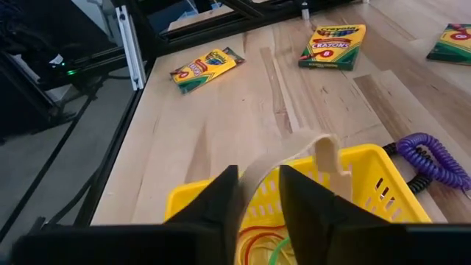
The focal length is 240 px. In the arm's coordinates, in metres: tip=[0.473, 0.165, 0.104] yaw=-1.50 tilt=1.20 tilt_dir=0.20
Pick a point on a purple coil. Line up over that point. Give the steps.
Purple coil: pixel (450, 174)
Going straight down, the gripper lands at: (301, 255)
Offset right in the image ≈ 0.118 m
Offset up in the image ≈ 0.040 m
Image right, in the arm's axes = (cos(yaw), sin(yaw)) = (cos(-1.50), sin(-1.50)) = (0.071, -0.997)
Image up, in the arm's axes = (-sin(yaw), cos(yaw)) = (0.997, 0.071)
Move = offset right × image right + offset up × image up = 0.118 × (0.071, -0.997) + 0.040 × (0.997, 0.071) = (0.048, -0.115) m
Goal = tip + move = (0.473, 0.165) + (0.048, -0.115) = (0.521, 0.050) m
Length of the move = √(0.048² + (-0.115)²) = 0.125 m
Lined up already (within 0.02 m)? 0.125 ≥ 0.02, so no
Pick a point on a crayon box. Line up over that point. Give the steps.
Crayon box: pixel (331, 51)
Going straight down, the gripper lands at: (301, 255)
Offset right in the image ≈ 0.089 m
Offset up in the image ≈ 0.245 m
Image right, in the arm's axes = (cos(yaw), sin(yaw)) = (cos(-1.50), sin(-1.50)) = (0.071, -0.997)
Image up, in the arm's axes = (-sin(yaw), cos(yaw)) = (0.997, 0.071)
Move = offset right × image right + offset up × image up = 0.089 × (0.071, -0.997) + 0.245 × (0.997, 0.071) = (0.251, -0.071) m
Goal = tip + move = (0.473, 0.165) + (0.251, -0.071) = (0.724, 0.094) m
Length of the move = √(0.251² + (-0.071)²) = 0.261 m
Lined up already (within 0.02 m)? 0.261 ≥ 0.02, so no
